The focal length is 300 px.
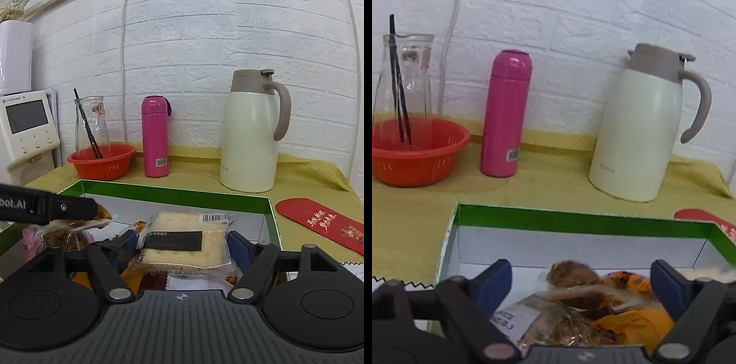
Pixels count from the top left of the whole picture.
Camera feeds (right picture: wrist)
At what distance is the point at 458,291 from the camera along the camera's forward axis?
0.089m

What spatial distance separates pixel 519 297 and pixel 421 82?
0.326m

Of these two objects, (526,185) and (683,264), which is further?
(526,185)

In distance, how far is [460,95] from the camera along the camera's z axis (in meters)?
0.515

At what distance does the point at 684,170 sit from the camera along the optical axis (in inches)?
23.75

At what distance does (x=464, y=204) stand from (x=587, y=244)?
126mm

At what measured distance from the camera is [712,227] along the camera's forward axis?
0.310 meters

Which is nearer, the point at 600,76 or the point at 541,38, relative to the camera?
the point at 541,38

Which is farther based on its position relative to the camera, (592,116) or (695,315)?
(592,116)

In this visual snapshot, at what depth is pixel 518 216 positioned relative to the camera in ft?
0.884

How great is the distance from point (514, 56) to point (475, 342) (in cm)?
42.6

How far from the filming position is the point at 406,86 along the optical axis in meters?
0.372

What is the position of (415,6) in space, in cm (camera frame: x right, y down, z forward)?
(-26.2, -31.7, 42.7)

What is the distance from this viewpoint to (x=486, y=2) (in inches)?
17.55

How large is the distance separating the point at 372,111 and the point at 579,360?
603 mm

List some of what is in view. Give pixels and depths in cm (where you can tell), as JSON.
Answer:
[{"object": "white jug", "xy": [642, 126], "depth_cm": 45.5}, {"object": "pink flask", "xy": [505, 114], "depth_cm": 45.2}, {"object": "brown cake packet", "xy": [574, 306]}, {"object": "green-rimmed white box", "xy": [579, 216], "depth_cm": 27.8}, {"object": "orange-red bowl", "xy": [411, 155], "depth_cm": 35.3}]

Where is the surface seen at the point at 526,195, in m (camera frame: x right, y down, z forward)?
(-0.042, 0.021, 0.456)

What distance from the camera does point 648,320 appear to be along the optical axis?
16.5 cm
